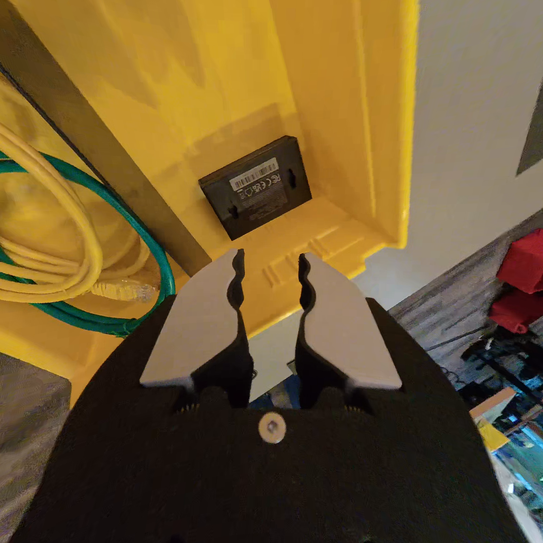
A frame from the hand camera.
Range to the dark divider seen at [123, 164] in millimeters?
~142 millimeters.

Which object, the black switch seen at [255, 188] or the yellow bin seen at [382, 147], has more distance to the camera?
The black switch.

Quick one: depth of point [403, 292] in millimeters?
~399 millimeters.

